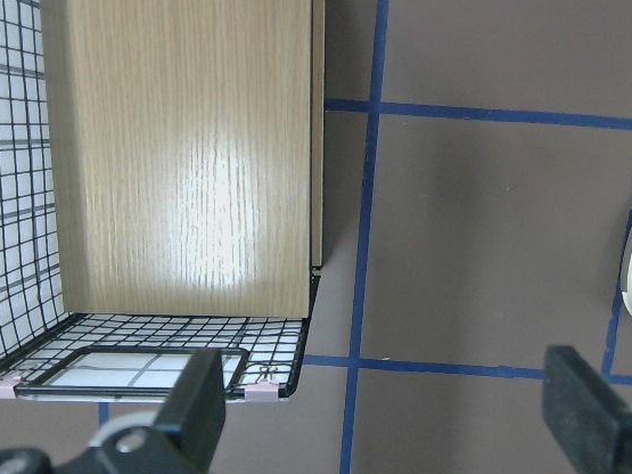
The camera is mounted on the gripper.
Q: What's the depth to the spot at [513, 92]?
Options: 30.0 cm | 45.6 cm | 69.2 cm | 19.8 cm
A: 45.6 cm
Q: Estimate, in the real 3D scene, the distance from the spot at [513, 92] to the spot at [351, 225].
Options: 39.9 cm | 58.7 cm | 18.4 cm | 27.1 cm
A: 18.4 cm
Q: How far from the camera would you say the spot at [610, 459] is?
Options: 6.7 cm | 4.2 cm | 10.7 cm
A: 10.7 cm
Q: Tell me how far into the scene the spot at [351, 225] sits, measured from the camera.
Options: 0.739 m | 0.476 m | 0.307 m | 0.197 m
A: 0.476 m
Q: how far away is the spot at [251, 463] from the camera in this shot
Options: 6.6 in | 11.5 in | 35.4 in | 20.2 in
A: 20.2 in
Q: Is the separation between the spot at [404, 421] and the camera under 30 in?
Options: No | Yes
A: Yes
